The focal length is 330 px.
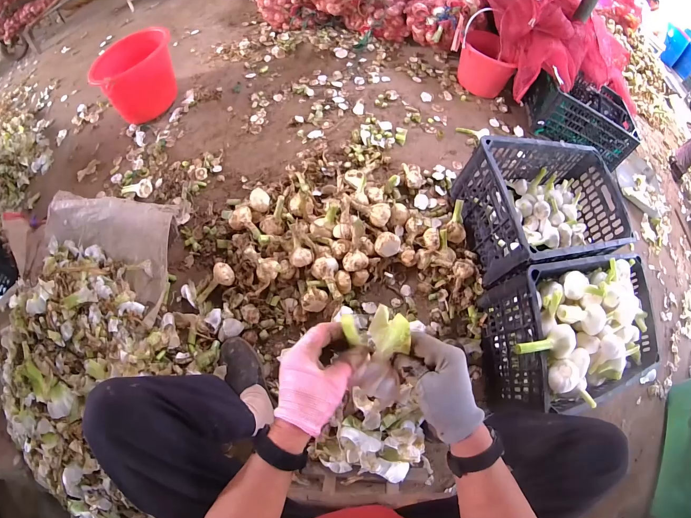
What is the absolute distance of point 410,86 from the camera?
1024mm

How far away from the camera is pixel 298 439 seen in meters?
0.285

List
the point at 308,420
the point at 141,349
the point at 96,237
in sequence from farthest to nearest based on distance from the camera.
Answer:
the point at 96,237 → the point at 141,349 → the point at 308,420

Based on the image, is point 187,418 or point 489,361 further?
point 489,361

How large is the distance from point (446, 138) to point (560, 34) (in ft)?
2.007

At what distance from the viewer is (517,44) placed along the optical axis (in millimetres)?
877

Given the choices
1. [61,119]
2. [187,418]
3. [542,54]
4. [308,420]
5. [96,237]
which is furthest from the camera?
[61,119]

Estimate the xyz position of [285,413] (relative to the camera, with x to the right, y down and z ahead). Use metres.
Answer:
(-0.058, 0.151, 0.288)

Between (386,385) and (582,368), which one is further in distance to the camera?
(582,368)

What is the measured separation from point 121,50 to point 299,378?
3.757 ft

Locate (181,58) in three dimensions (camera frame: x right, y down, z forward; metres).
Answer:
(-0.691, -0.839, 1.046)

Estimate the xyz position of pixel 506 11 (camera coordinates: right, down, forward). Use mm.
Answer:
(559, -845, 768)

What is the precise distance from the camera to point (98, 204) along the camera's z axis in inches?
28.10

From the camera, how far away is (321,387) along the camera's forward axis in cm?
29.8

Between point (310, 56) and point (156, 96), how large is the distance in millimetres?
594

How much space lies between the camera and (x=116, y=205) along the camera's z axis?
2.326ft

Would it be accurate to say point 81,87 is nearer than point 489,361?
No

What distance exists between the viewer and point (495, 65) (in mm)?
933

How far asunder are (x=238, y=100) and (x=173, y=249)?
55.3 centimetres

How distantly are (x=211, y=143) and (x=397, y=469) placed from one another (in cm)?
99.7

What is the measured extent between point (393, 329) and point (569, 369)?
1.280 ft

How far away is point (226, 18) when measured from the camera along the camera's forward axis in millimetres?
1228

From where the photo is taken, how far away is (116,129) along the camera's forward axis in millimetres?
906
